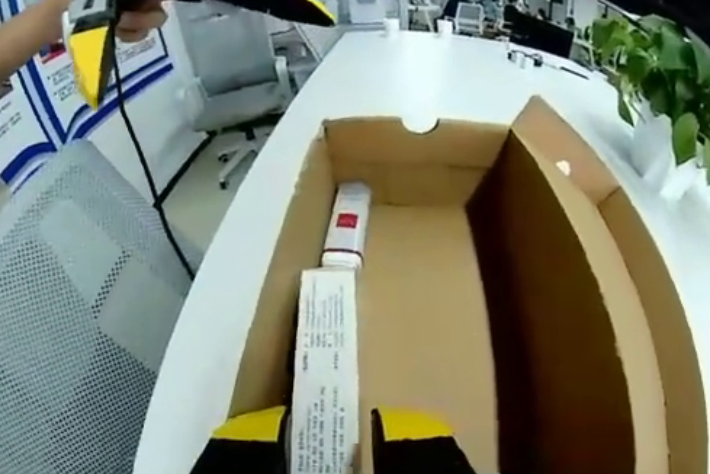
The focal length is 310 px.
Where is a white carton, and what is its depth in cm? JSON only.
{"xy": [324, 400], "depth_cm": 11.4}
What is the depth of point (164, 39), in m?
1.281
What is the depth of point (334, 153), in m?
0.236
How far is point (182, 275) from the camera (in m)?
0.252
